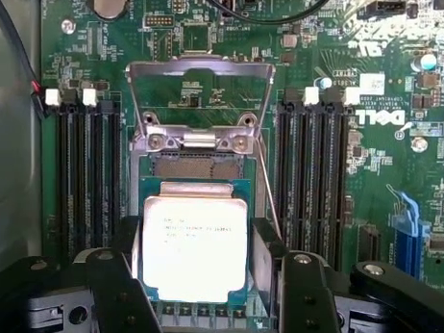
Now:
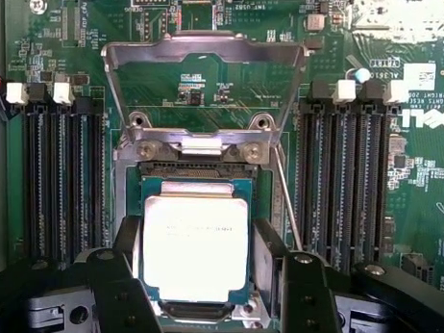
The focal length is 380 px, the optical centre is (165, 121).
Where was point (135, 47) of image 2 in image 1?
[151, 65]
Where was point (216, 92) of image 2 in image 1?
[211, 96]
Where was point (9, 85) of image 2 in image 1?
[47, 90]
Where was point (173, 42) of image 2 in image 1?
[178, 61]
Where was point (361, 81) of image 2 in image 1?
[324, 88]
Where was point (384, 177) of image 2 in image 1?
[344, 164]
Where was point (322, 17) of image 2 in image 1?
[295, 37]
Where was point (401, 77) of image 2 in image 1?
[357, 84]
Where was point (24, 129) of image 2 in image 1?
[57, 125]
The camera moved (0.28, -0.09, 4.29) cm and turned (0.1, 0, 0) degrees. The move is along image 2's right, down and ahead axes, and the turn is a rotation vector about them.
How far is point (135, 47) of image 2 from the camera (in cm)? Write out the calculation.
In image 1: (151, 65)
Lens distortion: small
Without the rotation = (151, 65) rotated by (-0.1, 0, 0) degrees = (151, 66)
Shift in y = 66 - 47 = 19 px
Pixels from centre = 66 - 121 = -55 px
Depth = (focal length * move down - pixels from centre * move ahead) / shift = (380 * (-0.09) - (-55) * 4.29) / 19 = (-34.2 - (-235.95)) / 19 = 201.75 / 19 = 10.6 cm
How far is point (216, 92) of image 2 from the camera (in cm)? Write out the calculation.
In image 1: (211, 96)
Lens distortion: small
Without the rotation = (211, 96) rotated by (-0.1, 0, 0) degrees = (211, 97)
Shift in x = 211 - 216 = -5 px, too small to triangulate
Estimated depth ~ 16.9 cm
